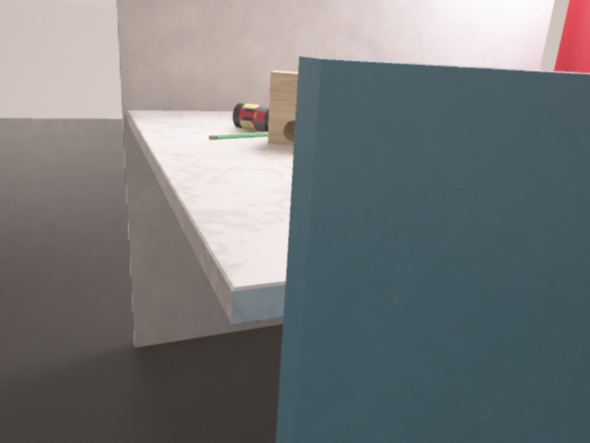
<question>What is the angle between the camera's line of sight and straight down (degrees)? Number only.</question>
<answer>71</answer>
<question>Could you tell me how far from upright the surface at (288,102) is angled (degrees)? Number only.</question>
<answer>0</answer>
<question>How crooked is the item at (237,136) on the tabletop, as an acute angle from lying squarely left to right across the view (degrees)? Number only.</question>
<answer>35</answer>
